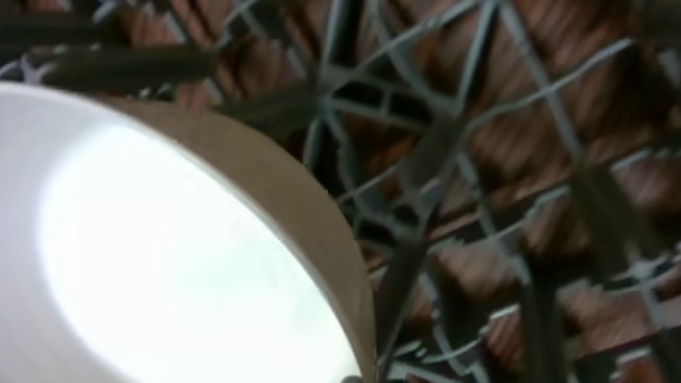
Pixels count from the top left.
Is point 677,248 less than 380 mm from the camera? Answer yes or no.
yes
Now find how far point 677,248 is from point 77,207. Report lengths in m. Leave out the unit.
0.19
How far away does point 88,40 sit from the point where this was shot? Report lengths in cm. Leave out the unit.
22
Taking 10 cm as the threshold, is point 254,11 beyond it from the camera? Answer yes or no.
yes
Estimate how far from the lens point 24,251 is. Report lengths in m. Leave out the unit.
0.13
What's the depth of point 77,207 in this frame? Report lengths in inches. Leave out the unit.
5
